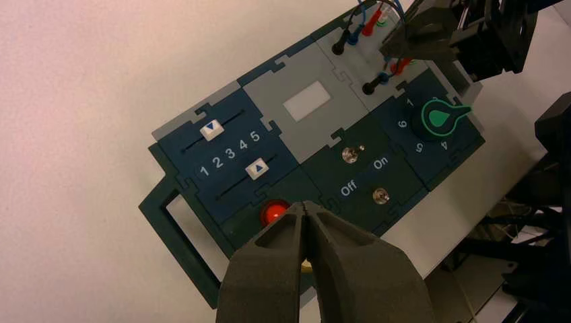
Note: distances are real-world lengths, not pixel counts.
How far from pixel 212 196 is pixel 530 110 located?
1.694ft

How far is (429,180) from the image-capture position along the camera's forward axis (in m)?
0.320

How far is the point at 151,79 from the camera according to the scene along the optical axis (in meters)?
0.371

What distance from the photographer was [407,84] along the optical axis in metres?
0.335

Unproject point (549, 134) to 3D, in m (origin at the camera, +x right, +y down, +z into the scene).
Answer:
(0.326, -0.037, 0.355)

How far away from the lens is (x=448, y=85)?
34.5 cm

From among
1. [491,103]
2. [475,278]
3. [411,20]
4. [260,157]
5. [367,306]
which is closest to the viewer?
[367,306]

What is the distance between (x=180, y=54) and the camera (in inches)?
15.07

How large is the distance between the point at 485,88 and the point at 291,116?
0.355m

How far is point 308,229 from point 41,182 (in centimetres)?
35.7

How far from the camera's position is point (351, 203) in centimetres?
30.1

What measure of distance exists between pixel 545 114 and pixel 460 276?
348mm

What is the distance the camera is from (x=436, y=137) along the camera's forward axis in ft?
1.021

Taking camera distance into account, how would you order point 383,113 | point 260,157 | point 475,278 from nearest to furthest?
point 260,157, point 383,113, point 475,278

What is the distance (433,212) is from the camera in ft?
1.350

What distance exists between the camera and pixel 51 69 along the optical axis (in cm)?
35.2

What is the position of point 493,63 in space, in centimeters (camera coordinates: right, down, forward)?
(13.1, -6.3, 18.2)

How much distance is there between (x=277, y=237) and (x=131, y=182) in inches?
12.22

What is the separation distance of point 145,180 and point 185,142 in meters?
0.109

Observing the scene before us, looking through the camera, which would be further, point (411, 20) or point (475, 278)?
point (475, 278)

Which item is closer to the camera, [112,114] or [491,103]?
[112,114]

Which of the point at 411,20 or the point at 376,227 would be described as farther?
the point at 376,227

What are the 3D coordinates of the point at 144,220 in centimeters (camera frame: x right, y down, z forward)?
(-16.7, 6.7, 34.5)
